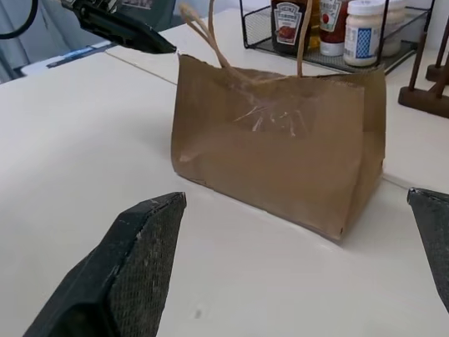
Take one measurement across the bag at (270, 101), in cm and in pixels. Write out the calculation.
Real size ≈ 20.9 cm
Edge pixels: (179, 64), (384, 149)
Size in pixels = sqrt((384 - 179)^2 + (149 - 64)^2) = 222 px
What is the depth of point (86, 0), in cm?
26.3
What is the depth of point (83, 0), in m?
0.262
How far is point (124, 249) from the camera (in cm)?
6.6
